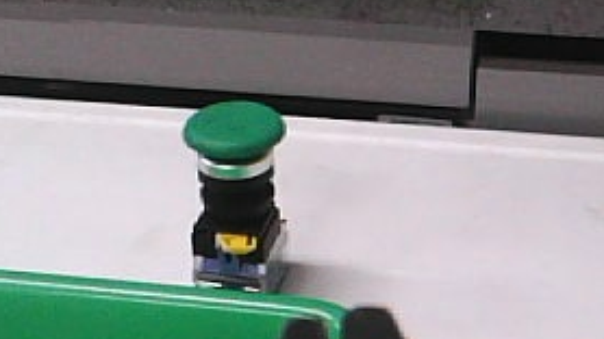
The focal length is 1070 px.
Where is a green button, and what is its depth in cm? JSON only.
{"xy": [231, 133], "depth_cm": 39.2}
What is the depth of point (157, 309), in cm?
38.5
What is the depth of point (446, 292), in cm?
43.2
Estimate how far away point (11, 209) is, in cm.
49.3
